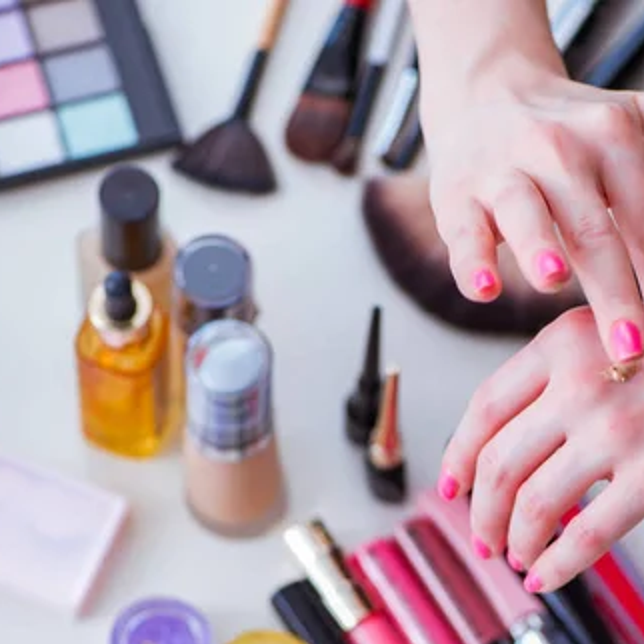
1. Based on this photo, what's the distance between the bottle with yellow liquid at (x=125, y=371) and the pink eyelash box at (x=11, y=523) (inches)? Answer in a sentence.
Measured in 3D, the distance from the bottle with yellow liquid at (x=125, y=371) to the pink eyelash box at (x=11, y=523) is 3.0 inches.
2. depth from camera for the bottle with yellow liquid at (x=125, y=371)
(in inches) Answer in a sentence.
The camera sees the bottle with yellow liquid at (x=125, y=371) at a depth of 42.4 inches.
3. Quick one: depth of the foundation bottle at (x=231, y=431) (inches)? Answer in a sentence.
Measured from the camera, the foundation bottle at (x=231, y=431) is 41.5 inches away.
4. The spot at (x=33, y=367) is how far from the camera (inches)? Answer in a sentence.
The z-distance from the camera to the spot at (x=33, y=367) is 44.5 inches.
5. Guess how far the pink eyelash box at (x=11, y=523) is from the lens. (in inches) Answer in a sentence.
The range from the camera to the pink eyelash box at (x=11, y=523) is 43.0 inches.
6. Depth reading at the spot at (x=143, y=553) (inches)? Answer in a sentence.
In this image, the depth of the spot at (x=143, y=553) is roughly 43.3 inches.
